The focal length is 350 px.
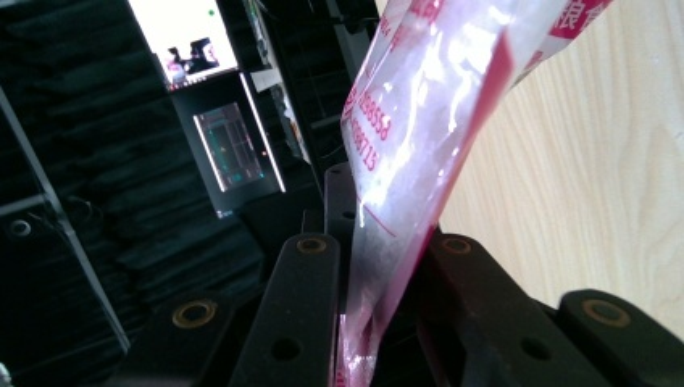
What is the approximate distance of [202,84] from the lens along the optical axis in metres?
1.721

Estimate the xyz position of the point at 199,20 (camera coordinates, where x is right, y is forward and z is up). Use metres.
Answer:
(-0.664, 1.621, 0.810)

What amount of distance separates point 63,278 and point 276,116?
1.835 m

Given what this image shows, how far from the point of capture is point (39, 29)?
2.044 meters

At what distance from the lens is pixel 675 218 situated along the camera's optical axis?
20.4cm

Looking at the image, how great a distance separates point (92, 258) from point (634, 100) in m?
2.833

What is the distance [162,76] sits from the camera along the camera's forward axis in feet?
5.512

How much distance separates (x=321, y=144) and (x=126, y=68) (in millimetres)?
1340

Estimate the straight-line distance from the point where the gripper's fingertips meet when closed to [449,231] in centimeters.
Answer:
46.5

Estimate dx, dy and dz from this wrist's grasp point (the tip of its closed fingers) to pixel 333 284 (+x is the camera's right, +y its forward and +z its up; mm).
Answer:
(-11, -47, -15)

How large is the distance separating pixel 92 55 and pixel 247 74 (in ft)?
3.733

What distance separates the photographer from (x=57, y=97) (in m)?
2.113

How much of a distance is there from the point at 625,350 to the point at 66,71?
2765 mm

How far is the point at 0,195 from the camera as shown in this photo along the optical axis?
7.008 feet

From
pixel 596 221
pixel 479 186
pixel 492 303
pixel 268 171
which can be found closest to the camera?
pixel 492 303

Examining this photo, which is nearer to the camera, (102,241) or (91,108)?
(91,108)

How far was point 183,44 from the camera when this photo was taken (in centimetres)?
164.8

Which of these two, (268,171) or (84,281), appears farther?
(84,281)

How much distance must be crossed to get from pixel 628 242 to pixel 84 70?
2.677 m

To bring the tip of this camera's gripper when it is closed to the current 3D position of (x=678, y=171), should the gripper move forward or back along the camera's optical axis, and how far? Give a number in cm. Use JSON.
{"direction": "forward", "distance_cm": 8.1}

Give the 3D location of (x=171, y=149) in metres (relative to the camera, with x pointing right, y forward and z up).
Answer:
(-1.092, 2.245, 0.288)

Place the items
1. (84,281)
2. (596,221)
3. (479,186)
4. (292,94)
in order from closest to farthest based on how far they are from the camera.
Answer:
1. (596,221)
2. (479,186)
3. (292,94)
4. (84,281)

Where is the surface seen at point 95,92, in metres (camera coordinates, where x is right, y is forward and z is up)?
(-1.509, 2.134, 0.622)

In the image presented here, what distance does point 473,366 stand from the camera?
56mm

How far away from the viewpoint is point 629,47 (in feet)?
0.636

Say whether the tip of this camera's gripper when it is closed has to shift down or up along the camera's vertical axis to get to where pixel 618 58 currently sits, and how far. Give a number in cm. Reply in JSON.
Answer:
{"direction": "up", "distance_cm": 8.0}

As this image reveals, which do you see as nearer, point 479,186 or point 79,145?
point 479,186
